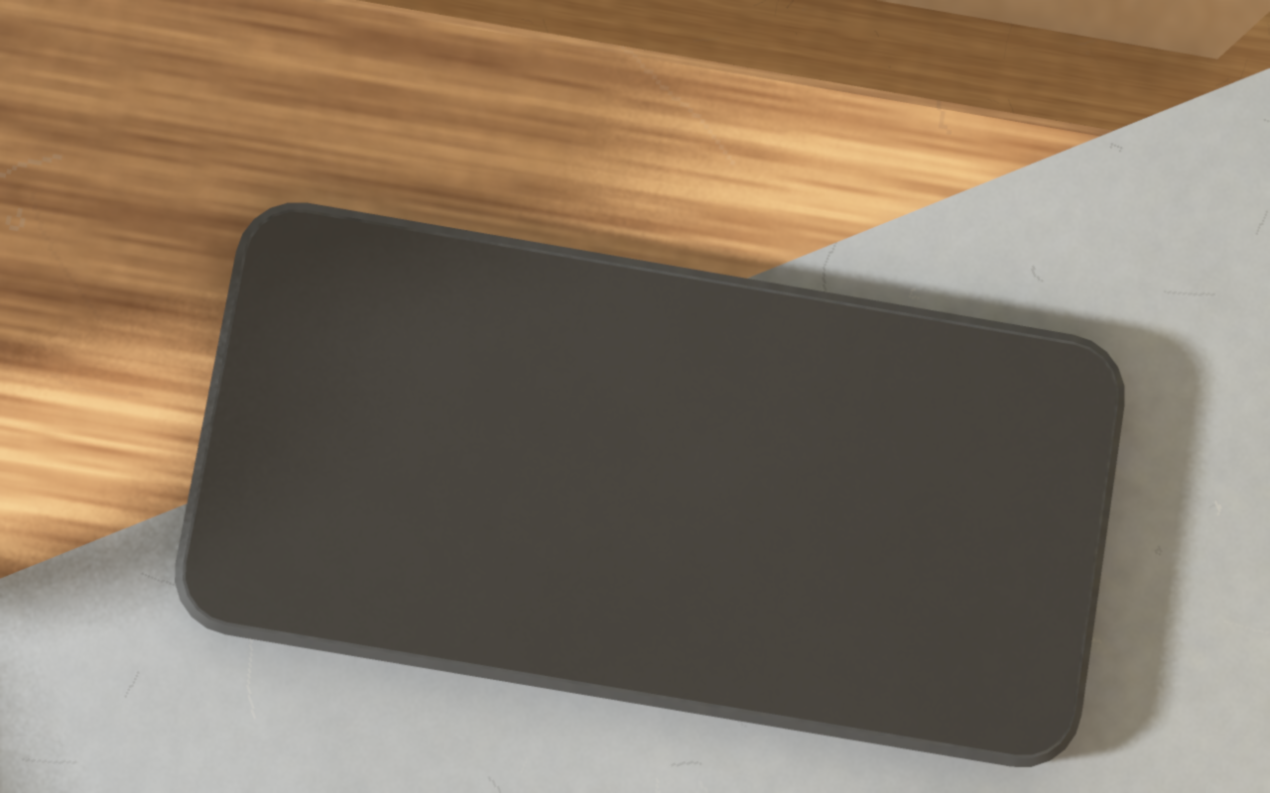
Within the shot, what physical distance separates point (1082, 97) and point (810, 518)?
0.713 meters

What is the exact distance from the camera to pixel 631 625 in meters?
0.351

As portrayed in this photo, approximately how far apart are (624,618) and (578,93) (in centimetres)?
9.0

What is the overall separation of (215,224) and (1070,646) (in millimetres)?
157

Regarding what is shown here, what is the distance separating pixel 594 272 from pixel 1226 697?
0.126m

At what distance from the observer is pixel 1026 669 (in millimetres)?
353

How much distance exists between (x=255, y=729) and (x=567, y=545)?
59 millimetres

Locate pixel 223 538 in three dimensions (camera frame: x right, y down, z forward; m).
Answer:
(-0.066, 0.023, 0.350)

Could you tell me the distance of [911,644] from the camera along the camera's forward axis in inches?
13.89

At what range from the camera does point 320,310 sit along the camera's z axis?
35.6 centimetres

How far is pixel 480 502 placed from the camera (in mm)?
353

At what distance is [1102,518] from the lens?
35.7cm

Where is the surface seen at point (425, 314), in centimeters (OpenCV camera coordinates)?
(-3.4, -1.3, 35.6)

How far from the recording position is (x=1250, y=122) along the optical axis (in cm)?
37.5

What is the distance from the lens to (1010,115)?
375mm

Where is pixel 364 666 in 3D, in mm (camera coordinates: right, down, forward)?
(-44, 44, 357)

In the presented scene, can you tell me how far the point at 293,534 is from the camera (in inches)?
13.82

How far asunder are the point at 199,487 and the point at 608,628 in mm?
70
